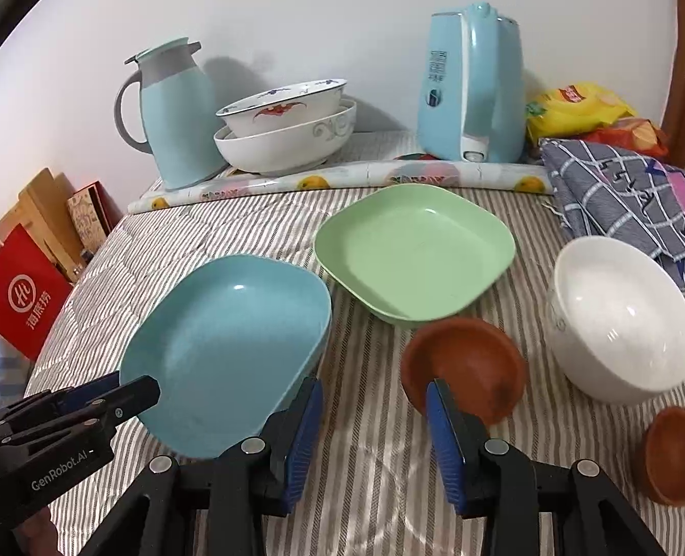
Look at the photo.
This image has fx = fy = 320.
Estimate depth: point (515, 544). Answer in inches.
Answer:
1.4
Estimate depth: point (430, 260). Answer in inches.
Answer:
10.2
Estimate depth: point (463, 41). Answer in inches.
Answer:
9.8
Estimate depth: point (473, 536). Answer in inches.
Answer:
4.6
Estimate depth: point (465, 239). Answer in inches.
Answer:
10.2
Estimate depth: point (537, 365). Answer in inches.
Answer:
7.1
